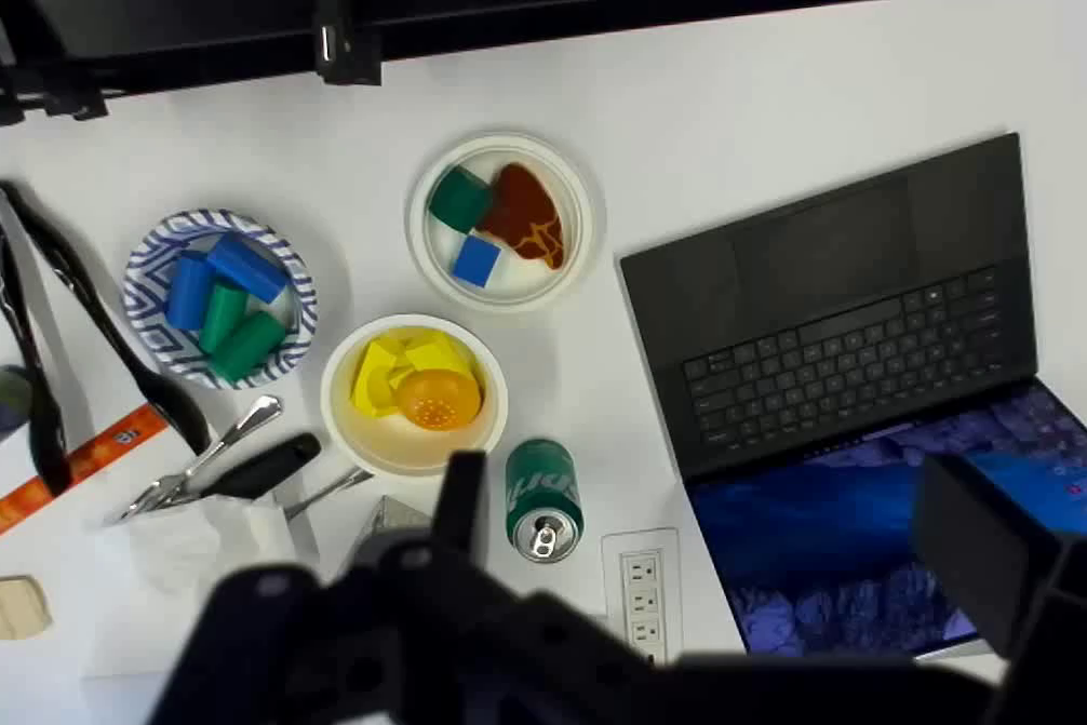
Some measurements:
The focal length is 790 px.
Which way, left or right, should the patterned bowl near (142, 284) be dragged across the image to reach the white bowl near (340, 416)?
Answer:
Right
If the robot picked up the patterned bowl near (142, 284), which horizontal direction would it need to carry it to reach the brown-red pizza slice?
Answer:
Right
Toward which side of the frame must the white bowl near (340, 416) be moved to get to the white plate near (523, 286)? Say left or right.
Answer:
Right
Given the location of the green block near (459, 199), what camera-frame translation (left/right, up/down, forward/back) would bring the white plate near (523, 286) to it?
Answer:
Left by 5.0 cm; up by 6.3 cm; back by 5.6 cm
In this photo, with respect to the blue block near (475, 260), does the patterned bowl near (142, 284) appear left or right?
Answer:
Left
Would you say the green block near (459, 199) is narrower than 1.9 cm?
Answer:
No
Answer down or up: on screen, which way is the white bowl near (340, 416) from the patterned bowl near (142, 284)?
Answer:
Down
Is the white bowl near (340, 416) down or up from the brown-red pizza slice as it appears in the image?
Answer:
Down
